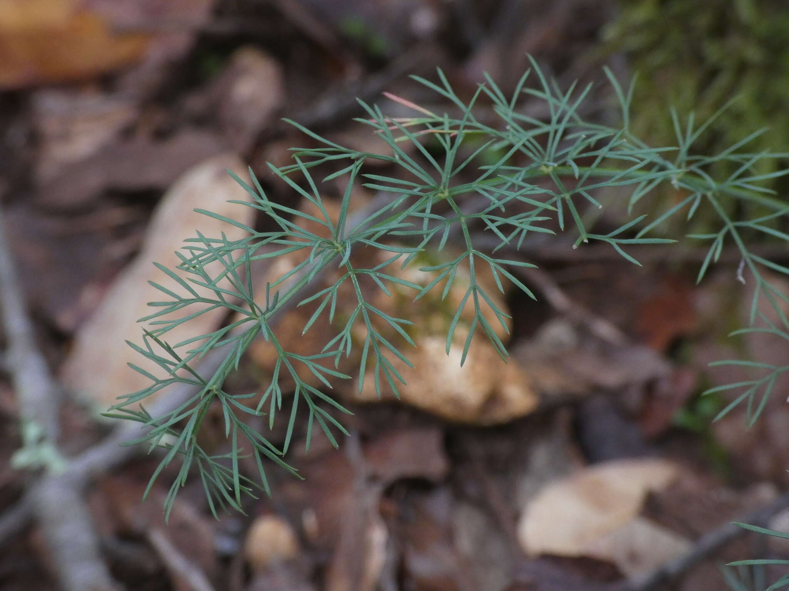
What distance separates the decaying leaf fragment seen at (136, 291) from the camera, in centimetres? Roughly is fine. 26 cm from the camera.
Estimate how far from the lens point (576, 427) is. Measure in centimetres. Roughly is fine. About 25 cm from the camera.
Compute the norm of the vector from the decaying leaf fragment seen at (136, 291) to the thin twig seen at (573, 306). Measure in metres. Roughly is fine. ~0.12 m
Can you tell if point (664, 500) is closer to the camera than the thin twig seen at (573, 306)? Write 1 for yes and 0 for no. 1
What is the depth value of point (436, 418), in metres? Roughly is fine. Close to 0.24 m.
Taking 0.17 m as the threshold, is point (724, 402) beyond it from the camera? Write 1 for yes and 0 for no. 1
